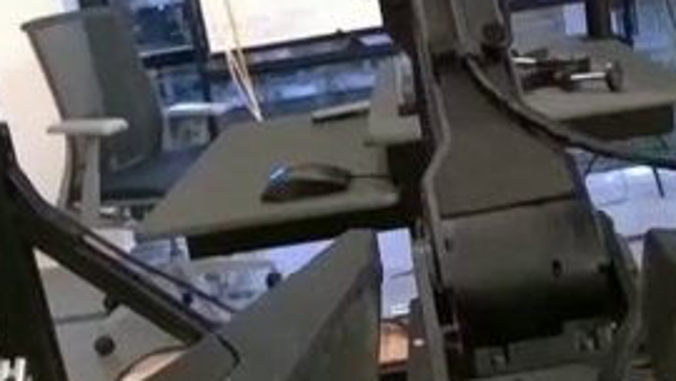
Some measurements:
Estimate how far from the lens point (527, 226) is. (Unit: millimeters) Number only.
301
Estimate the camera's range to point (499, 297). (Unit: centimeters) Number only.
28.9
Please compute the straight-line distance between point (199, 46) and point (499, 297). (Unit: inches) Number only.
129.0
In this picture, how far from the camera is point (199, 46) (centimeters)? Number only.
344.2
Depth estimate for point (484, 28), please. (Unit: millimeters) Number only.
372
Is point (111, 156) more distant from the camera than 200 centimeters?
Yes
